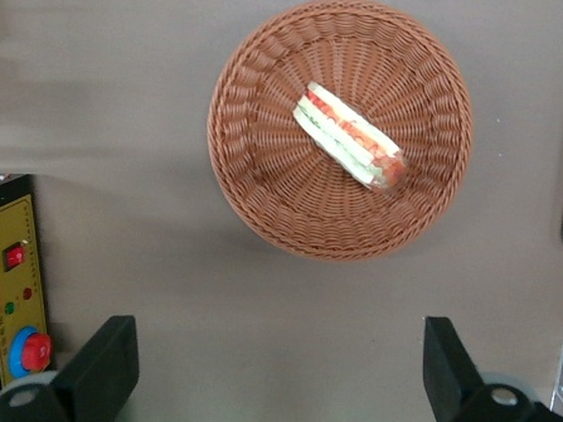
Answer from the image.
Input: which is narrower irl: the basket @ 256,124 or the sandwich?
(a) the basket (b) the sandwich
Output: (b) the sandwich
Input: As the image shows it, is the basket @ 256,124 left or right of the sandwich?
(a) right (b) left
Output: (b) left
